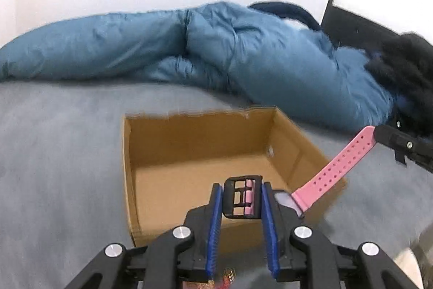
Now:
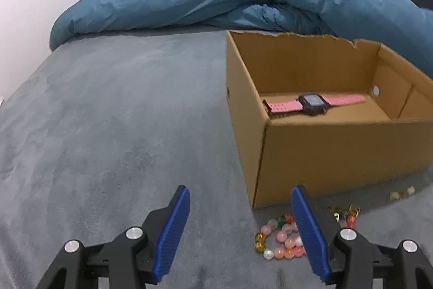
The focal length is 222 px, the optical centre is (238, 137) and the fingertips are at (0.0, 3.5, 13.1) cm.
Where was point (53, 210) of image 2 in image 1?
[4, 270]
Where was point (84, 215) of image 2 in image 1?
[27, 276]
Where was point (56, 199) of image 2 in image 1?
[4, 261]
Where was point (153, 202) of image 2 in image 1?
[74, 269]
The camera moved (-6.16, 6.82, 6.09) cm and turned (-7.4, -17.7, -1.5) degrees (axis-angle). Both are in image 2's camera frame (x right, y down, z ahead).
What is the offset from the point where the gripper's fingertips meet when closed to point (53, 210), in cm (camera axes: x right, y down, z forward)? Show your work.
Match in image 1: (4, 270)
Lens distortion: too large to triangulate
Depth by eye ≈ 17.8 cm
Right of the camera ≈ -21.0 cm
Down from the camera ≈ 8.3 cm
Offset = (right, down, depth) - fingertips = (-21.0, 8.3, 17.8) - (0.0, 3.5, 13.1) = (-21.0, 4.8, 4.7) cm
Between the fingers? no
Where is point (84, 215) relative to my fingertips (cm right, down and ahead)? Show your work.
Match in image 1: (27, 276)
Lens distortion: too large to triangulate
Depth by eye ≈ 18.4 cm
Right of the camera ≈ -16.4 cm
Down from the camera ≈ 8.3 cm
Offset = (right, down, depth) - fingertips = (-16.4, 8.3, 18.4) - (0.0, 3.5, 13.1) = (-16.4, 4.8, 5.3) cm
Between the fingers? no
